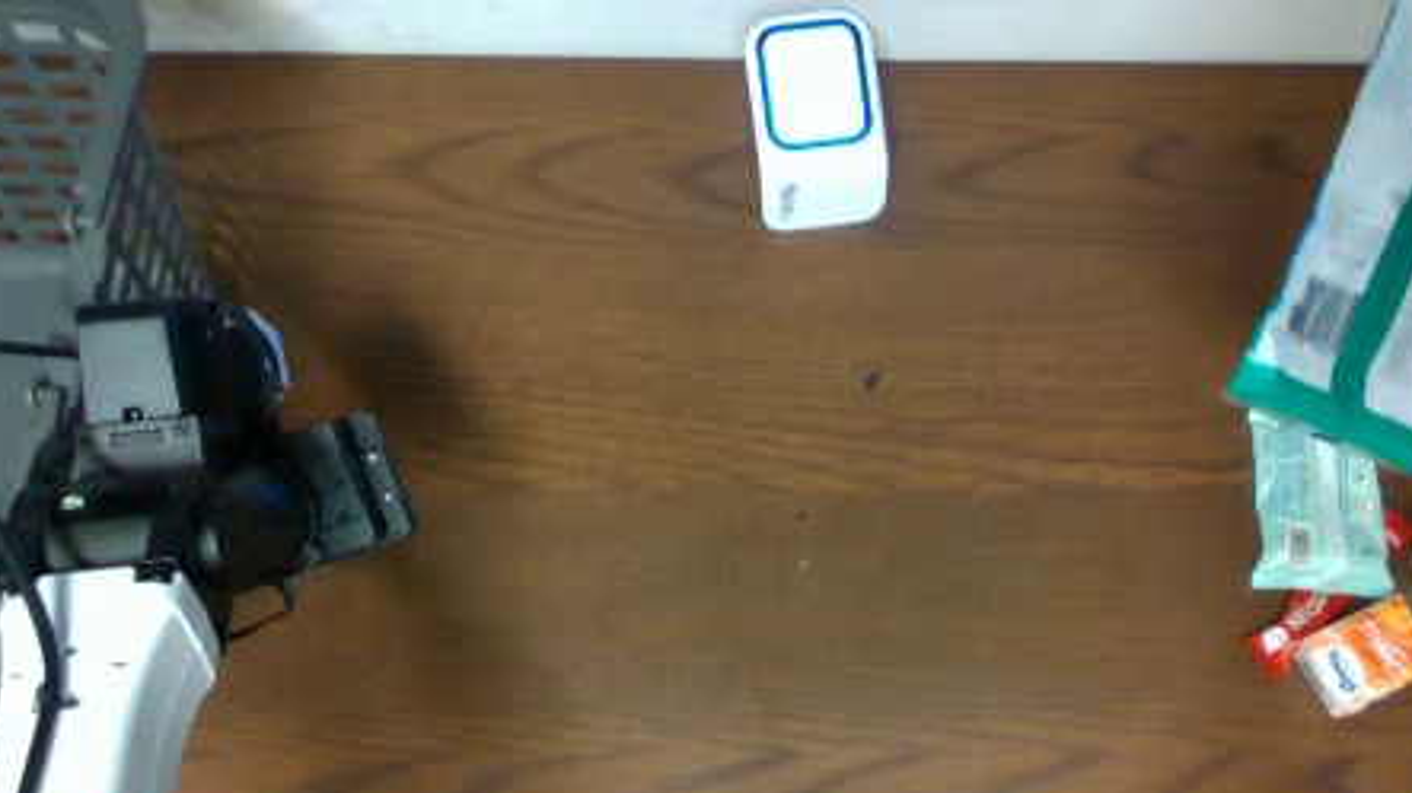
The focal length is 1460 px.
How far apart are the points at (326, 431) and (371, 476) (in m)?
0.034
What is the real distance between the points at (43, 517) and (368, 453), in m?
0.213
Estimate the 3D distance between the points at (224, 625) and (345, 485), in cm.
15.9
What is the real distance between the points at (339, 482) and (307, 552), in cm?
3.9
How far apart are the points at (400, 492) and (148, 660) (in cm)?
24.4
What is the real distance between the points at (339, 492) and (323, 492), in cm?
0.8
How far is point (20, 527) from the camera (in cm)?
54.0
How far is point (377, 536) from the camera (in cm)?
72.2
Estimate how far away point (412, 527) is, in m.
0.738
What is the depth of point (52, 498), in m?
0.550
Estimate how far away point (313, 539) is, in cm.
72.1
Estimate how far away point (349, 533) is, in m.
0.719
